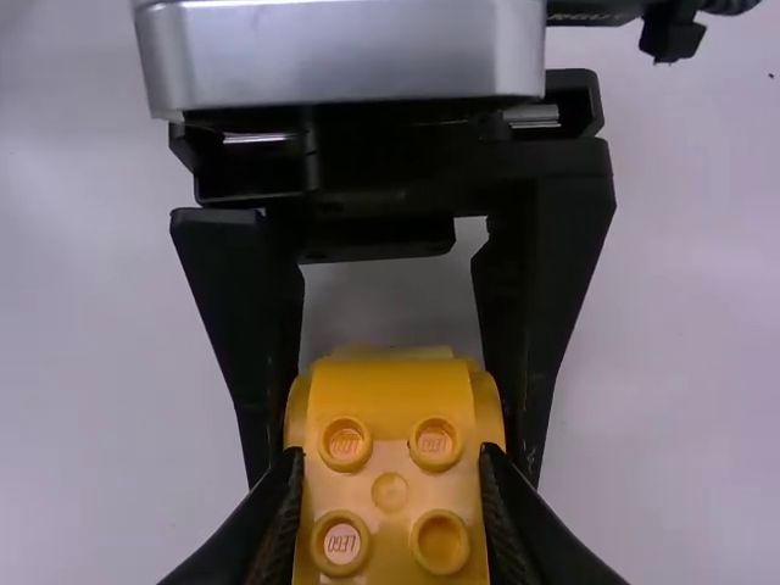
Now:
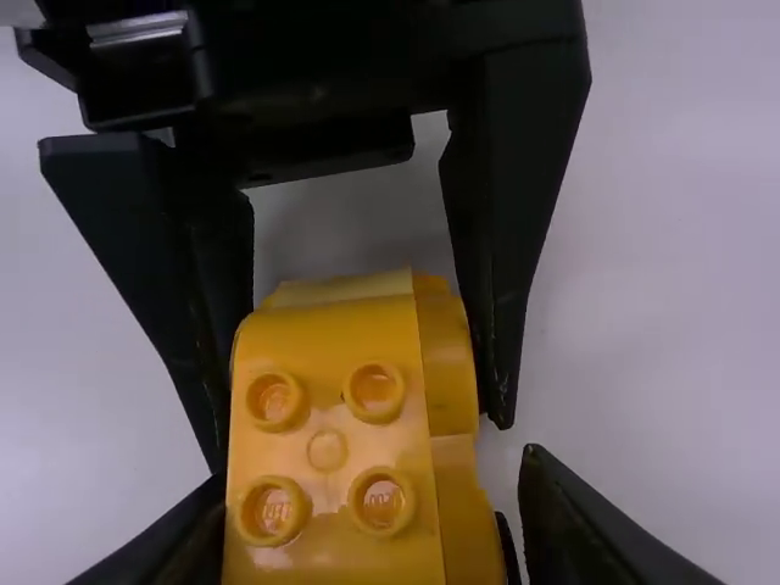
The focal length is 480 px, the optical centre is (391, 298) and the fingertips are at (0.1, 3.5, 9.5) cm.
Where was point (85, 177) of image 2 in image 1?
[207, 241]
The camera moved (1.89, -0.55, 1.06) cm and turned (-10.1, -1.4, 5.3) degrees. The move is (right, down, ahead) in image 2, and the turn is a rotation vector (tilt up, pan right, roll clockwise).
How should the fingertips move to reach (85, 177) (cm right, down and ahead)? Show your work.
Match in image 1: (207, 241)
Lens distortion: small
Without the rotation = (207, 241) rotated by (10.1, 1.4, -5.3) degrees = (206, 171)
Disparity in x = 206 − 85 = 121 px
Pixels from centre = 206 − 391 = -185 px
Depth = (focal length × move right − pixels from centre × move ahead) / disparity = (480 × 1.89 − (-185) × 1.06) / 121 = (907.2 − (-196.1)) / 121 = 1103.3 / 121 = 9.1 cm
Right of the camera = (x − centre x) × depth / focal length = (85 − 391) × 9.1 / 480 = -5.8 cm
Down from the camera = (y − centre y) × depth / focal length = (177 − 298) × 9.1 / 480 = -2.3 cm
Offset = (right, down, depth) − fingertips = (-5.8, -2.3, 9.1) − (0.1, 3.5, 9.5) = (-5.9, -5.8, -0.4) cm
Between the fingers? no
